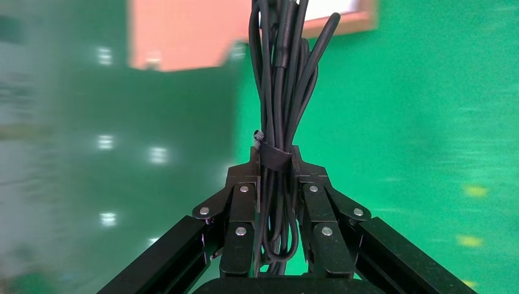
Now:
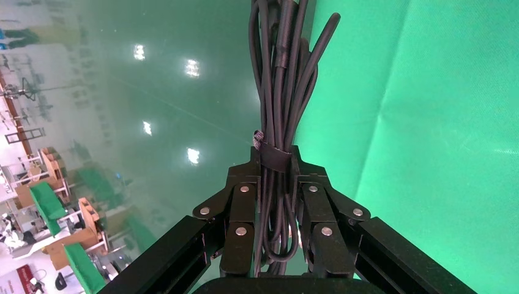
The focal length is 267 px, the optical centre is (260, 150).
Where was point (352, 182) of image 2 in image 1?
hidden
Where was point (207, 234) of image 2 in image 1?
on the gripper
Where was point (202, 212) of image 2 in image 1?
on the gripper
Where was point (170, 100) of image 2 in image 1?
[63, 188]
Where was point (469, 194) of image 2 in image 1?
hidden
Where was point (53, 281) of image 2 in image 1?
out of view
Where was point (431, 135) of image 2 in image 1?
hidden
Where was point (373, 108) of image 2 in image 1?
hidden
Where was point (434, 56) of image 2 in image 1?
hidden
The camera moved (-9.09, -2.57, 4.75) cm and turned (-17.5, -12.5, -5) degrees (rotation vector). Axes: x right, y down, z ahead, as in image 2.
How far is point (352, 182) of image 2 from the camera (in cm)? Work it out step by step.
Same point in image 1: hidden, so can't triangulate
Depth by eye ≈ 39.2 cm
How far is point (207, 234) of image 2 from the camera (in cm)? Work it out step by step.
Same point in image 1: it moves with the camera, so can't triangulate
Depth by eye ≈ 10.2 cm
